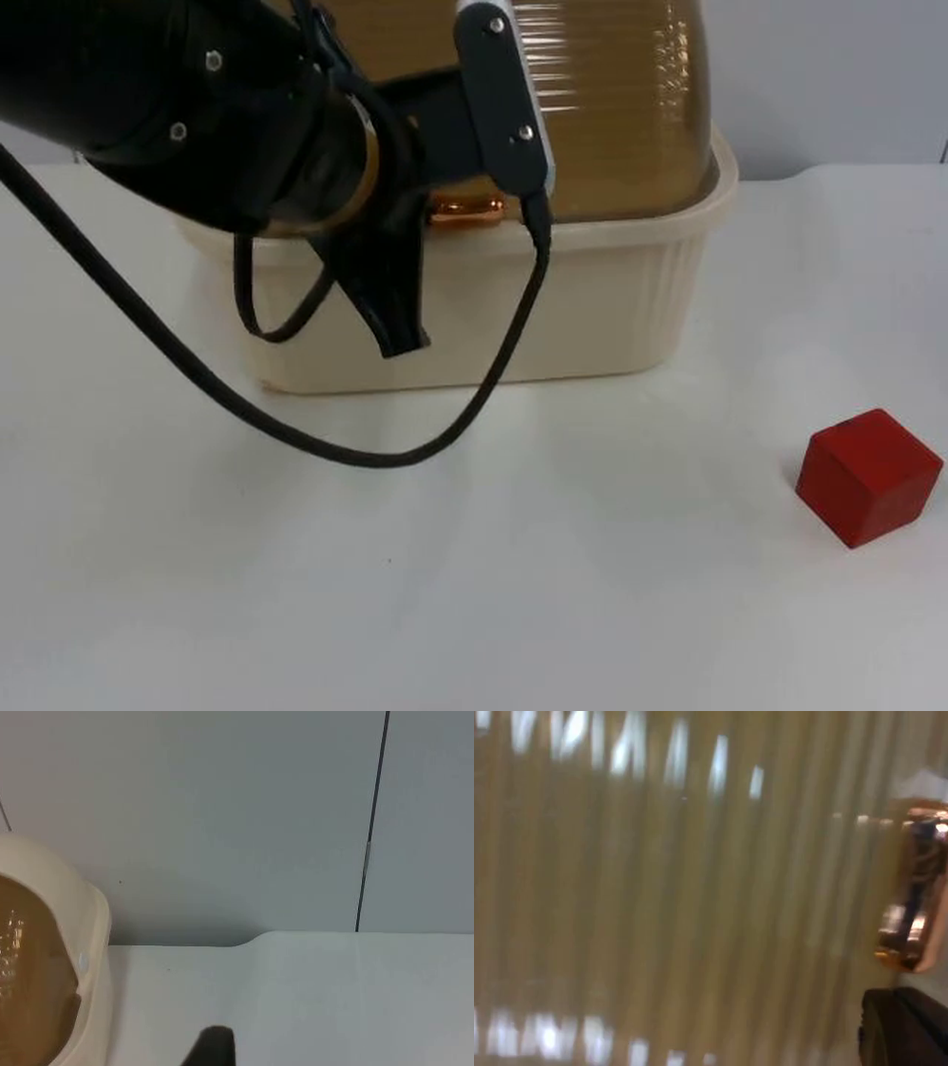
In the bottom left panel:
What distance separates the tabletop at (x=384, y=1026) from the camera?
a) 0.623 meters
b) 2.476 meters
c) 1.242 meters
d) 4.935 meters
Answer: a
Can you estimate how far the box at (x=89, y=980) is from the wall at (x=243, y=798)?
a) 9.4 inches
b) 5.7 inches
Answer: a
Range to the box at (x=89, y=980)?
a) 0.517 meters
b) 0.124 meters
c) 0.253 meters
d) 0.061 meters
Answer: a
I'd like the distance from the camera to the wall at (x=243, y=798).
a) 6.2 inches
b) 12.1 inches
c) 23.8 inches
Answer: c
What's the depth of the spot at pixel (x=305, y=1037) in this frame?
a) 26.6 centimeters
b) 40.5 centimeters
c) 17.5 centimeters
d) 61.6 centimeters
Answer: d
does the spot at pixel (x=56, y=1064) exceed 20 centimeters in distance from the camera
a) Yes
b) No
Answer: a
